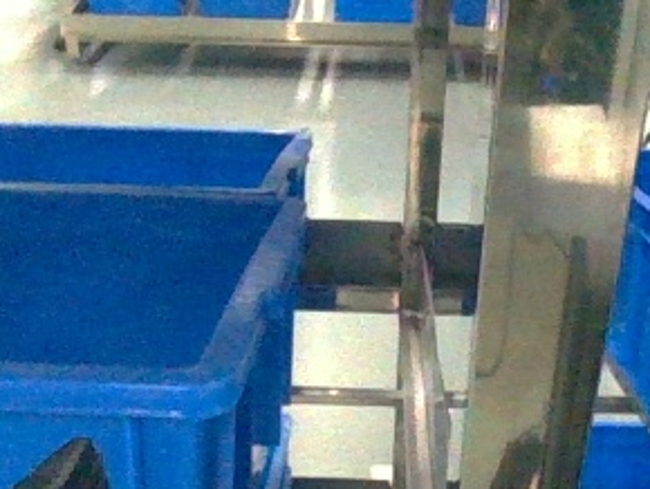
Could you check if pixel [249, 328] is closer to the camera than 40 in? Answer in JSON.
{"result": true}
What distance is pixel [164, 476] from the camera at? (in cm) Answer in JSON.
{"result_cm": 39.2}
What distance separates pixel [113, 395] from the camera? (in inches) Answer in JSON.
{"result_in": 14.4}
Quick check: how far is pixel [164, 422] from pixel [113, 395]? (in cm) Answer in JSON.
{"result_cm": 2.7}
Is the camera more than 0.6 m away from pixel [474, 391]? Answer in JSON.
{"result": false}
